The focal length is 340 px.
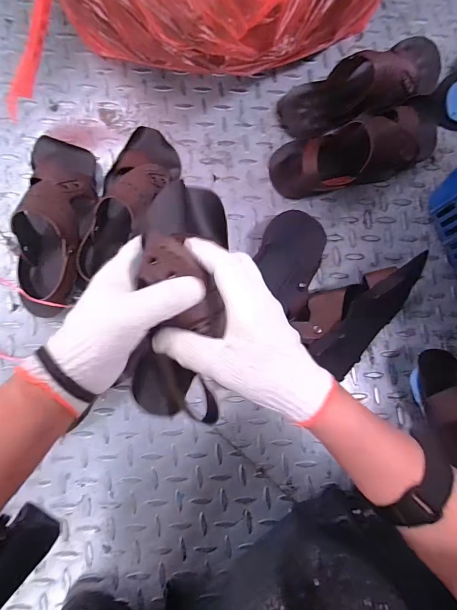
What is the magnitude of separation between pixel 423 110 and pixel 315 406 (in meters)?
0.578

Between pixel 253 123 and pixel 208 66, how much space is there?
0.109 m

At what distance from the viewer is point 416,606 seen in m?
0.320

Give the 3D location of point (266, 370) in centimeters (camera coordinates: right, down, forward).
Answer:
(2.7, 4.7, 24.0)

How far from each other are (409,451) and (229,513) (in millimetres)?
313

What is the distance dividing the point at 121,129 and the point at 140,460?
50.6 cm

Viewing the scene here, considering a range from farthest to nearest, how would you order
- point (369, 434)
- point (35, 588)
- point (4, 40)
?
point (4, 40) → point (35, 588) → point (369, 434)

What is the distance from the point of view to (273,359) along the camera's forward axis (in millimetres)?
244

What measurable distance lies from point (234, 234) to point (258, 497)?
1.270 feet

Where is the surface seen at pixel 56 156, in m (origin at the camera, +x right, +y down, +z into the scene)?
(-0.263, -0.227, 0.515)

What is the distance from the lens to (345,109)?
53.2 cm

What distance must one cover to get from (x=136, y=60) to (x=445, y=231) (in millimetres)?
549

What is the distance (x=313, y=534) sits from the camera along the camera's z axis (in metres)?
0.386

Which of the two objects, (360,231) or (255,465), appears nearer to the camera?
(255,465)

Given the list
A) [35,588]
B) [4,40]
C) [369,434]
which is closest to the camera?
[369,434]

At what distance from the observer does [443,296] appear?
542 mm

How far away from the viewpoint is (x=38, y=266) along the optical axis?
0.499 metres

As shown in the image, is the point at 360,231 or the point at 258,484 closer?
the point at 258,484

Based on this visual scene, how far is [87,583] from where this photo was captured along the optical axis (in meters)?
0.452

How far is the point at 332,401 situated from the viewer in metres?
0.252

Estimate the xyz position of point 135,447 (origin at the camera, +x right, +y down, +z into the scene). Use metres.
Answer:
(-0.132, 0.203, 0.479)

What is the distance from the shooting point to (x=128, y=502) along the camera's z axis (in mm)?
468

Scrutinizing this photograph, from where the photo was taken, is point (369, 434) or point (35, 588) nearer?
point (369, 434)
